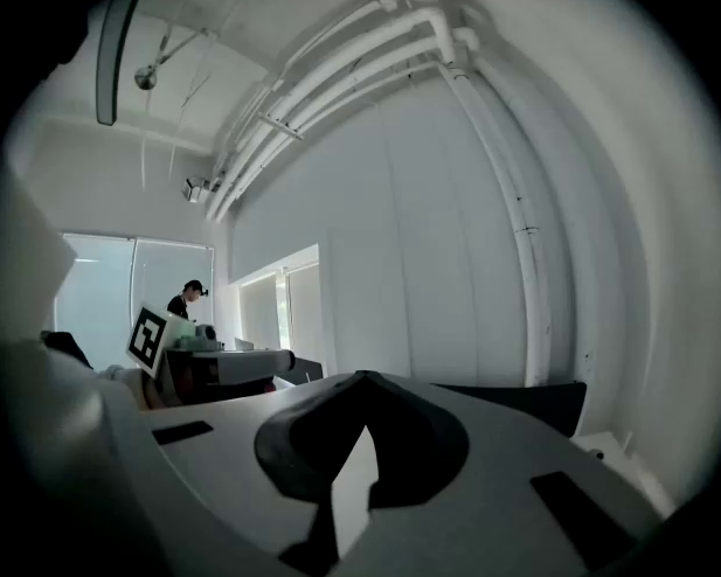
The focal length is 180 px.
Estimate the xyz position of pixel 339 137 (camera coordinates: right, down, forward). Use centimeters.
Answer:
(-17.3, -118.0, 112.0)

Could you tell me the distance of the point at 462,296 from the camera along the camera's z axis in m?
0.674

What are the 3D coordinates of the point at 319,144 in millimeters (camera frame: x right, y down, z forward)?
(-363, -1243, 1252)

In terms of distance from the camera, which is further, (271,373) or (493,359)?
(493,359)

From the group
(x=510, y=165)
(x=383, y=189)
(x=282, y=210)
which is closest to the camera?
(x=510, y=165)

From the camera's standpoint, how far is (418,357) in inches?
30.41

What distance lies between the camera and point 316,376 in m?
1.016

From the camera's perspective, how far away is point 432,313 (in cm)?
74.5

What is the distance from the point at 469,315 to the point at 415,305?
241 mm

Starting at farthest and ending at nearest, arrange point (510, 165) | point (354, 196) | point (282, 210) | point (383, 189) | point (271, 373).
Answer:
point (282, 210), point (354, 196), point (383, 189), point (510, 165), point (271, 373)

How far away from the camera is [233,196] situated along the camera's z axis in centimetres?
181.8

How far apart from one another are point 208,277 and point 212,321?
2.203 ft

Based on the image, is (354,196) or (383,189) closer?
(383,189)

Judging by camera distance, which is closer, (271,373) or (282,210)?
(271,373)

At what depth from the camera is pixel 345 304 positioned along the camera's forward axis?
1.027 m

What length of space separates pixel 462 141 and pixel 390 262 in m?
0.721

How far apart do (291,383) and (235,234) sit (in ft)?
7.812

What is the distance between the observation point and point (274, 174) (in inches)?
67.10

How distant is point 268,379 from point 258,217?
7.151 feet

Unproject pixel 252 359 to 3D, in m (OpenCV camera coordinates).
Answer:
(-0.106, 0.069, 0.153)

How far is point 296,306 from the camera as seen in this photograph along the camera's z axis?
1551 millimetres

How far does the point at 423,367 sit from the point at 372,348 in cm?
28.5

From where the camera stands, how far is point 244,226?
2100 millimetres
